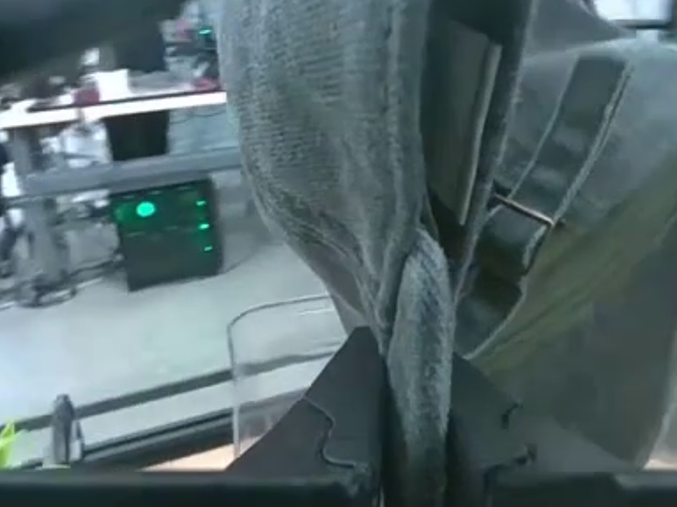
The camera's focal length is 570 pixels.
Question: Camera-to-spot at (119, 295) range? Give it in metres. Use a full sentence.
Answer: From the viewpoint of this photo, the spot at (119, 295) is 2.7 m away.

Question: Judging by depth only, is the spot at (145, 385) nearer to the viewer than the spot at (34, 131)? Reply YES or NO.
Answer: YES

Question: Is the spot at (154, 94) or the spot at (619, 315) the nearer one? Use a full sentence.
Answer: Comparing how far the spot at (154, 94) and the spot at (619, 315) are from the camera, the nearer is the spot at (619, 315).

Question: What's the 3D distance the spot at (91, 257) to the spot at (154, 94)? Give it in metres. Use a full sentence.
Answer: distance from the spot at (91, 257) to the spot at (154, 94) is roughly 0.9 m

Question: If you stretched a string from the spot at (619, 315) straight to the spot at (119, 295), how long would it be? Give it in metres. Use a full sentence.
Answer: The distance separating the spot at (619, 315) and the spot at (119, 295) is roughly 2.8 m.

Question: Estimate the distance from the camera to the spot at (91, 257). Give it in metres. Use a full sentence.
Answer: Looking through the camera, the spot at (91, 257) is about 3.0 m away.

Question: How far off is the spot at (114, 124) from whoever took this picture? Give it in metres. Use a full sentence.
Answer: The camera is separated from the spot at (114, 124) by 2.7 m.

